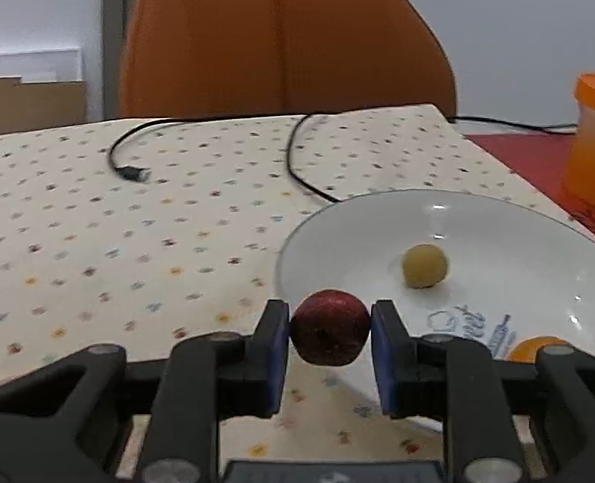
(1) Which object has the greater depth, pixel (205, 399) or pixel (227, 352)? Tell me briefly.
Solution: pixel (227, 352)
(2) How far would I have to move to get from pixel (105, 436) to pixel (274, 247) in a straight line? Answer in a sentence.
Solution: The distance is about 27 centimetres.
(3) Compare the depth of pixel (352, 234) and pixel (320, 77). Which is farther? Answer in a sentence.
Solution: Pixel (320, 77) lies farther out.
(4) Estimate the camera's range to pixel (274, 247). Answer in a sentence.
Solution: That's 35 centimetres.
